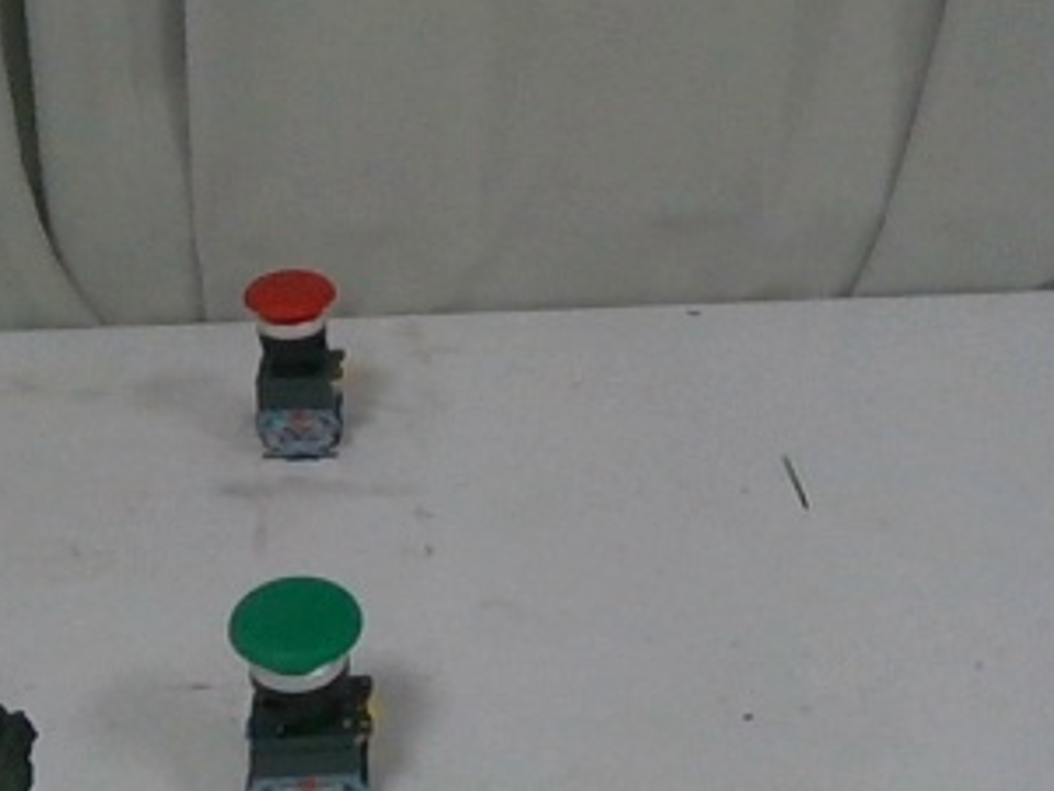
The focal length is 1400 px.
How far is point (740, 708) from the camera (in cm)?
46.9
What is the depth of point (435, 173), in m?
0.660
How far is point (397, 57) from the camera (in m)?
0.622
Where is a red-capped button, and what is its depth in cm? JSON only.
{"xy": [281, 295], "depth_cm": 57.7}
